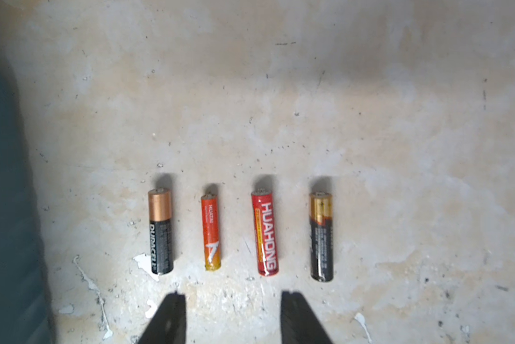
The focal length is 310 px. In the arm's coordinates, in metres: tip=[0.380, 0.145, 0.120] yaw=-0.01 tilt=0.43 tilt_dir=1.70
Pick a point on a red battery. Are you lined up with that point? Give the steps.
Red battery: pixel (264, 218)
Going straight down, the gripper lands at: (235, 212)
Offset right in the image ≈ 0.017 m
Offset up in the image ≈ 0.000 m
Image right, in the arm's axes = (cos(yaw), sin(yaw)) = (cos(-0.01), sin(-0.01)) = (1.000, -0.010)
Image up, in the arm's axes = (-sin(yaw), cos(yaw)) = (0.010, 1.000)
Move = offset right * image right + offset up * image up = 0.017 * (1.000, -0.010) + 0.000 * (0.010, 1.000) = (0.017, 0.000) m
New position = tip + move = (0.380, 0.145) + (0.017, 0.000) = (0.397, 0.145) m
Length of the move = sqrt(0.017^2 + 0.000^2) = 0.017 m
Lined up (within 0.02 m)? 0.017 < 0.02, so yes
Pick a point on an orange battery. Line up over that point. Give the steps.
Orange battery: pixel (208, 201)
Going straight down, the gripper lands at: (235, 212)
Offset right in the image ≈ -0.017 m
Offset up in the image ≈ 0.009 m
Image right, in the arm's axes = (cos(yaw), sin(yaw)) = (cos(-0.01), sin(-0.01)) = (1.000, -0.010)
Image up, in the arm's axes = (-sin(yaw), cos(yaw)) = (0.010, 1.000)
Move = offset right * image right + offset up * image up = -0.017 * (1.000, -0.010) + 0.009 * (0.010, 1.000) = (-0.017, 0.009) m
New position = tip + move = (0.380, 0.145) + (-0.017, 0.009) = (0.363, 0.154) m
Length of the move = sqrt((-0.017)^2 + 0.009^2) = 0.019 m
Already lined up (within 0.02 m)? 0.019 < 0.02, so yes
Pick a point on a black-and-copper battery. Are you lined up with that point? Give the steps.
Black-and-copper battery: pixel (320, 199)
Going straight down, the gripper lands at: (235, 212)
Offset right in the image ≈ 0.051 m
Offset up in the image ≈ 0.012 m
Image right, in the arm's axes = (cos(yaw), sin(yaw)) = (cos(-0.01), sin(-0.01)) = (1.000, -0.010)
Image up, in the arm's axes = (-sin(yaw), cos(yaw)) = (0.010, 1.000)
Move = offset right * image right + offset up * image up = 0.051 * (1.000, -0.010) + 0.012 * (0.010, 1.000) = (0.051, 0.011) m
New position = tip + move = (0.380, 0.145) + (0.051, 0.011) = (0.431, 0.156) m
Length of the move = sqrt(0.051^2 + 0.011^2) = 0.052 m
Lined up (within 0.02 m)? 0.052 >= 0.02, so no
